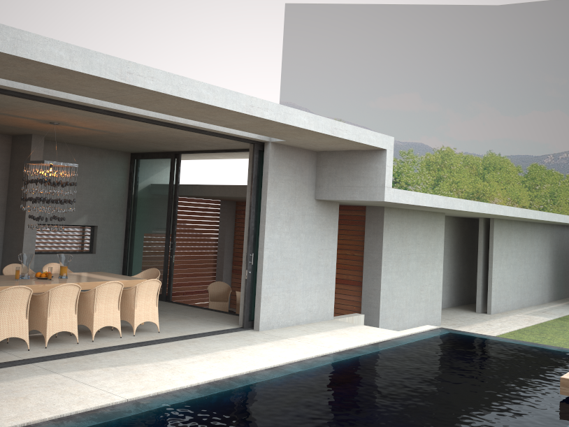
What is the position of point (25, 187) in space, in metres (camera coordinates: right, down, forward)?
(-4.91, -0.49, 11.55)

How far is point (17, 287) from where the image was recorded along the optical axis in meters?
7.89

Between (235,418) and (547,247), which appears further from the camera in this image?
(547,247)

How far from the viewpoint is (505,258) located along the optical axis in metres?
20.5

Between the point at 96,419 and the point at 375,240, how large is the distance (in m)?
9.25

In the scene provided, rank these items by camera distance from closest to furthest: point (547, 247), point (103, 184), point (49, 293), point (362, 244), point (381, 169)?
point (49, 293) → point (381, 169) → point (103, 184) → point (362, 244) → point (547, 247)

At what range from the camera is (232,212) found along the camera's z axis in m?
17.1

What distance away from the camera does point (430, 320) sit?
1608 centimetres

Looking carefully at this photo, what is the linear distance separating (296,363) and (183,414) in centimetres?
267

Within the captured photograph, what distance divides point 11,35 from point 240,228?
1189 cm

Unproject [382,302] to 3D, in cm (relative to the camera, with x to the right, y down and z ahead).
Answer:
(218, 198, 1404)

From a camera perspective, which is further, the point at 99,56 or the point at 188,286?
the point at 188,286

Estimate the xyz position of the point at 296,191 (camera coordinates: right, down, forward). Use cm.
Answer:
(22, -42, 1137)

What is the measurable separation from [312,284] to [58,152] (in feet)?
19.6

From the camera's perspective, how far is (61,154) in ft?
42.2

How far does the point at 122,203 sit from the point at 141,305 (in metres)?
5.08

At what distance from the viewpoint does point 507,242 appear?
2054 centimetres

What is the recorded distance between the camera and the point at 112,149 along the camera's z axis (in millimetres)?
13765

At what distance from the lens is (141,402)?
6376 millimetres

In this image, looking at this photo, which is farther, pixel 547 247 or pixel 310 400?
pixel 547 247

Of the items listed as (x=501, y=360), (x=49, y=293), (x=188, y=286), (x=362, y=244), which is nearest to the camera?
(x=49, y=293)

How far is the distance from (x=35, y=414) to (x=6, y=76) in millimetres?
3419

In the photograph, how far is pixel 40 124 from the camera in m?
10.0
